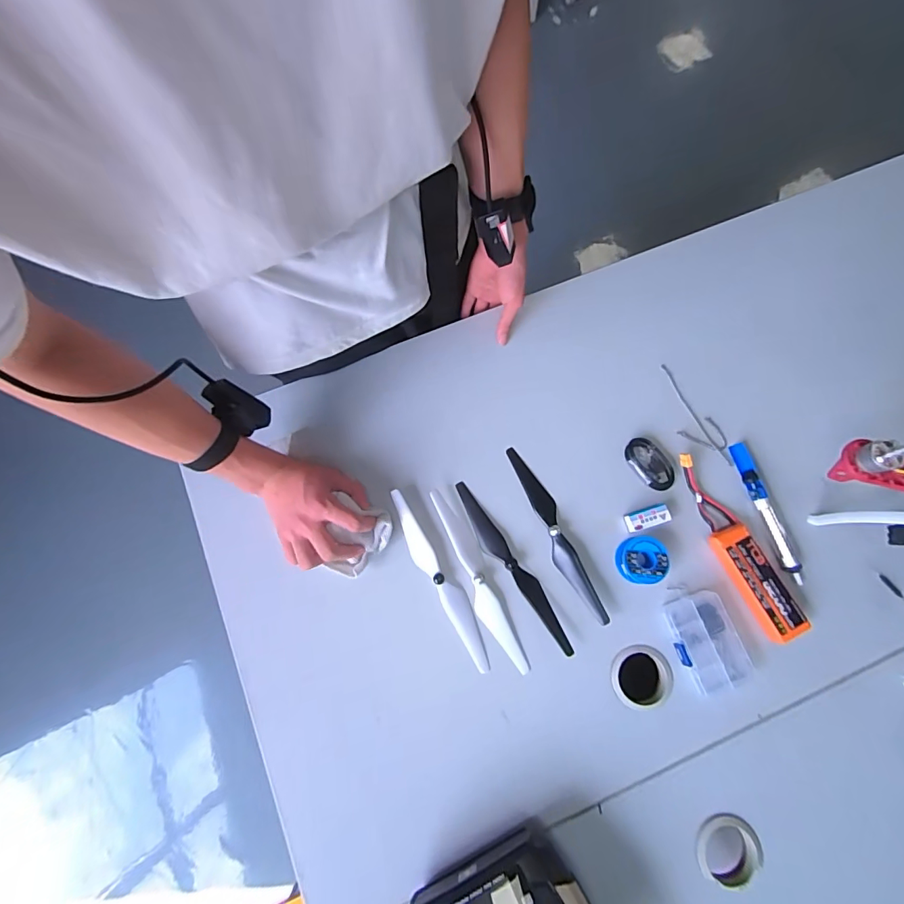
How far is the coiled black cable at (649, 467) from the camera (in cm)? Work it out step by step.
Edges: (630, 440), (670, 487)
True span ≈ 8.1 cm
Span in the image = √((670 − 630)² + (487 − 440)²) = 62 px
Focal length ≈ 460 px
Depth = focal length × true span / span in the image = 460 × 8.1 / 62 = 60.1 cm
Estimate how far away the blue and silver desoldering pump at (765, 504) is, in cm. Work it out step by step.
Edges: (735, 443), (800, 585)
True span ≈ 19.7 cm
Span in the image = √((800 − 735)² + (585 − 443)²) = 156 px
Depth = focal length × true span / span in the image = 460 × 19.7 / 156 = 58.1 cm
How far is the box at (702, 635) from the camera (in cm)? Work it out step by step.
Edges: (679, 591), (727, 687)
True span ≈ 12.5 cm
Span in the image = √((727 − 679)² + (687 − 591)²) = 107 px
Depth = focal length × true span / span in the image = 460 × 12.5 / 107 = 53.7 cm
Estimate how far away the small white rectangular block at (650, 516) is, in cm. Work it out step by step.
Edges: (625, 525), (670, 511)
True span ≈ 5.8 cm
Span in the image = √((670 − 625)² + (525 − 511)²) = 47 px
Depth = focal length × true span / span in the image = 460 × 5.8 / 47 = 56.8 cm
